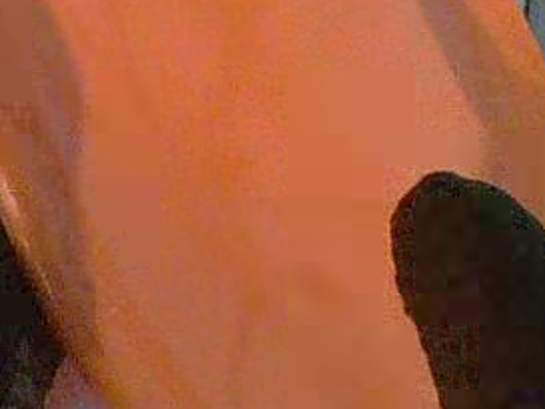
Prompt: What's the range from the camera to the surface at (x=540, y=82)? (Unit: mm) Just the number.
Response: 267

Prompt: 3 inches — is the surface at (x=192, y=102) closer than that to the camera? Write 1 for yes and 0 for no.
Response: 0

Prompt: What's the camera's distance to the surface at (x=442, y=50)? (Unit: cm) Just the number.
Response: 23.9

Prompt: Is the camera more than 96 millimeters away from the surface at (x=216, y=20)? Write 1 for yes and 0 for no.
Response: 1

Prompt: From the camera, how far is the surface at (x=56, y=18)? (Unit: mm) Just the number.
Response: 108

